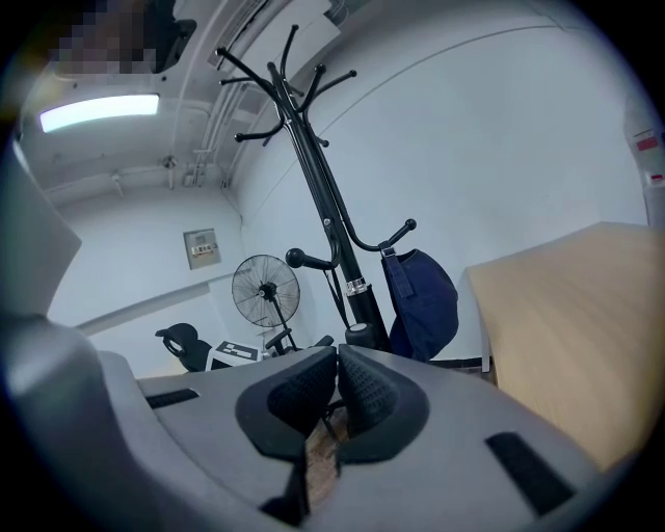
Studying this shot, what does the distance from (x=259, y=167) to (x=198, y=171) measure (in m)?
1.077

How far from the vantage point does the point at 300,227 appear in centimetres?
160.4

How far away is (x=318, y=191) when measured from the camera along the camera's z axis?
27.8cm

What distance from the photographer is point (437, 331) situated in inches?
8.57

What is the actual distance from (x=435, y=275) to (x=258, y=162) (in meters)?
2.519

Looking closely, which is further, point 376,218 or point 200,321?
point 200,321

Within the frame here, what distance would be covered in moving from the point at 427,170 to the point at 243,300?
6.725 feet

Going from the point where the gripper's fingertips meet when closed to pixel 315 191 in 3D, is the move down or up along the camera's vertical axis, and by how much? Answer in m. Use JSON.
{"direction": "up", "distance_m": 0.196}

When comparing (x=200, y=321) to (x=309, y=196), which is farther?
(x=200, y=321)

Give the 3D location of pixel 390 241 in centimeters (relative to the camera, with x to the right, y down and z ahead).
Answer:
(10.4, -4.8, 28.5)

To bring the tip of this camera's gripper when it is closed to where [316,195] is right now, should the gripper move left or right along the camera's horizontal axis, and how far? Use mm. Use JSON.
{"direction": "left", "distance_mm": 27}

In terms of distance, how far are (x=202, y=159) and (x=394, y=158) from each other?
2.588m

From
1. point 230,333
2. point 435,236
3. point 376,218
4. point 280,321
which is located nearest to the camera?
point 435,236

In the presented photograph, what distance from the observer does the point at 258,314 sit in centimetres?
166.9

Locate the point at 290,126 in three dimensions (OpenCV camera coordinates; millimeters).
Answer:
(-98, -311, 274)

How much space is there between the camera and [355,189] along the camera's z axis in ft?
3.820

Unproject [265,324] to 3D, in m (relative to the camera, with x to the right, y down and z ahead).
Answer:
(-0.806, 0.671, 1.695)

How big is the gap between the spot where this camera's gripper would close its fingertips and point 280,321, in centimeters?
185.7

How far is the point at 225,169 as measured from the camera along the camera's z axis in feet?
6.893

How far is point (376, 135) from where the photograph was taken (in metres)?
0.959

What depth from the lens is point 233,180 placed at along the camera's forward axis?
7.860ft

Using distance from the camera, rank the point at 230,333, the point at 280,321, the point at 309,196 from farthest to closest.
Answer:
1. the point at 230,333
2. the point at 280,321
3. the point at 309,196

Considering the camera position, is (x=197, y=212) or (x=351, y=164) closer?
(x=351, y=164)

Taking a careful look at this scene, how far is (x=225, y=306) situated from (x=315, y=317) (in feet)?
4.734

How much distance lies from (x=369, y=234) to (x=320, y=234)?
49.6cm

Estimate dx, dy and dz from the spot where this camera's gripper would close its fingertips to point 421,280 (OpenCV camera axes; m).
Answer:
(0.146, -0.032, 0.129)

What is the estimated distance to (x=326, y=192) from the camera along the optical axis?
0.277 meters
